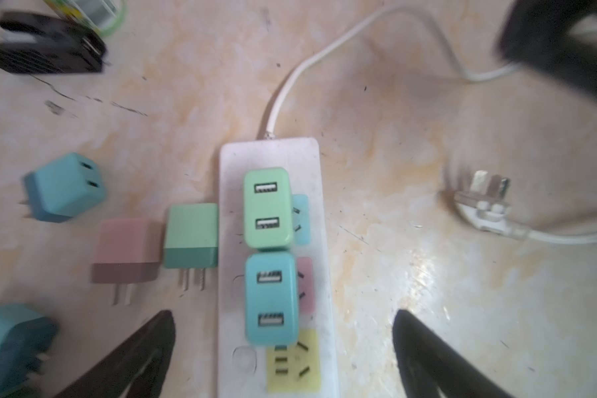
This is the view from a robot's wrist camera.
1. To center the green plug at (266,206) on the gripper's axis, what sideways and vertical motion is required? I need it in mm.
The gripper should go 8 mm left and 31 mm up.
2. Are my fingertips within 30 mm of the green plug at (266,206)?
No
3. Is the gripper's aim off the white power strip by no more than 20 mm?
No
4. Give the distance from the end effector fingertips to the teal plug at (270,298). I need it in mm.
About 16 mm straight-line.
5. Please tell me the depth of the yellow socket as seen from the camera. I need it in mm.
143 mm or so.
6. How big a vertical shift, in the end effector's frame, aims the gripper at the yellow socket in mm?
Estimate: 65 mm down.
